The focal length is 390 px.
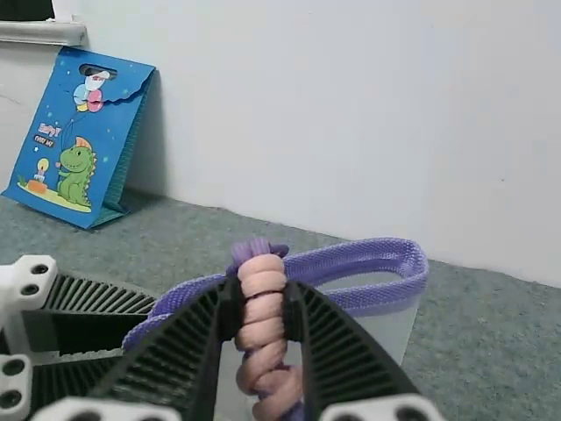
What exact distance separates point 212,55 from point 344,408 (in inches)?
22.37

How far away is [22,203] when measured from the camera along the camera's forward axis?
0.657m

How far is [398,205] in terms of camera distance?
1.779 feet

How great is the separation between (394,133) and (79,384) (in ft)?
1.497

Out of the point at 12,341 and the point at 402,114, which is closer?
the point at 12,341

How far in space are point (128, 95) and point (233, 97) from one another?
162 millimetres

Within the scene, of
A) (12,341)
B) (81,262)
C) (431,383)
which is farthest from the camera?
(81,262)

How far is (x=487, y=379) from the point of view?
1.227ft

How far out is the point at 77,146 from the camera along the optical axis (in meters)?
0.606

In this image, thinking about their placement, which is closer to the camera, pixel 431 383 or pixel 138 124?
pixel 431 383

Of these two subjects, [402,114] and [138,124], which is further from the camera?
[138,124]

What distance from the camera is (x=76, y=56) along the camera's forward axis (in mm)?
637

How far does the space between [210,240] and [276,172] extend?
0.461ft

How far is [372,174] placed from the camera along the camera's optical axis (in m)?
0.539

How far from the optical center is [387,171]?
52.9 centimetres

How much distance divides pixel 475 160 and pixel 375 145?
122mm

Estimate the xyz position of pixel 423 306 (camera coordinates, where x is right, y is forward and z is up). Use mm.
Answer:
(157, 461, -111)

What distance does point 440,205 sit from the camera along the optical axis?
1.708 ft

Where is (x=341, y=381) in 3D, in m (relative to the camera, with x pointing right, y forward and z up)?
(0.011, 0.083, -0.036)

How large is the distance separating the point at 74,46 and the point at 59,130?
0.462ft

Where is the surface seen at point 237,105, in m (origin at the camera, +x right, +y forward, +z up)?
(-0.074, 0.579, 0.154)

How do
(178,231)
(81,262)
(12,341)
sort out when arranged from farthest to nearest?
(178,231)
(81,262)
(12,341)

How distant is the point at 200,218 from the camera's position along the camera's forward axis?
0.632 meters
